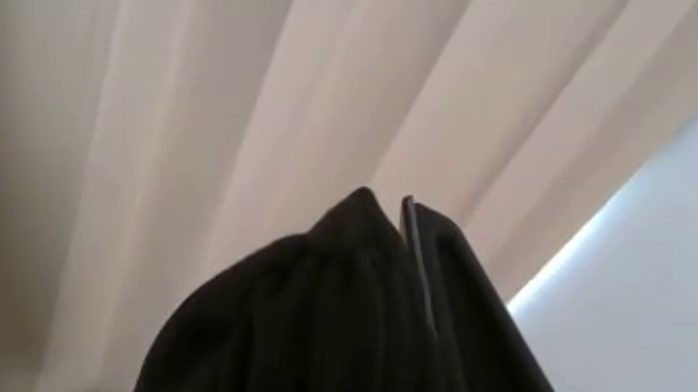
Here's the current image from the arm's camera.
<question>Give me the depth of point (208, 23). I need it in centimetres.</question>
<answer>60.2</answer>
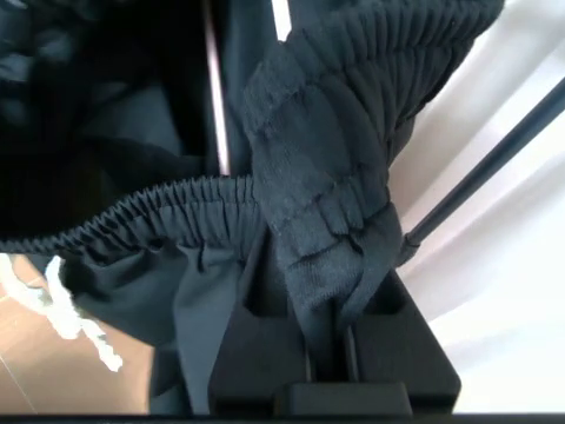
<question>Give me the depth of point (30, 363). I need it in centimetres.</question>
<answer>100.3</answer>
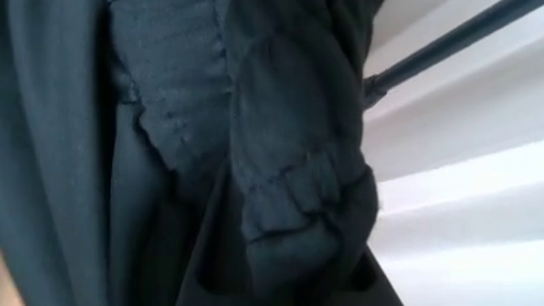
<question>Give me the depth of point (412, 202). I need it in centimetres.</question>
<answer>85.6</answer>
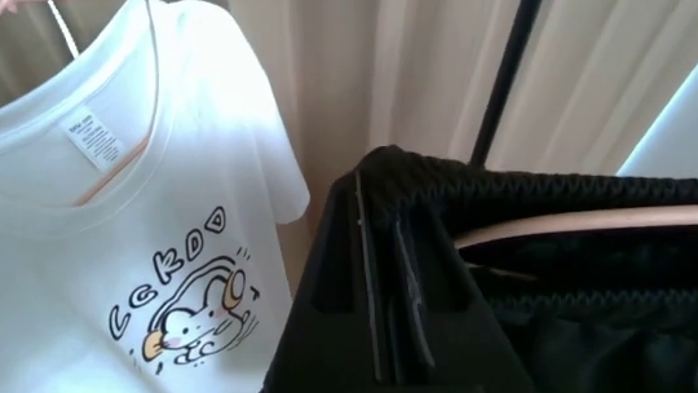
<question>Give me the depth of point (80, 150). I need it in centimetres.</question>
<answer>30.1</answer>
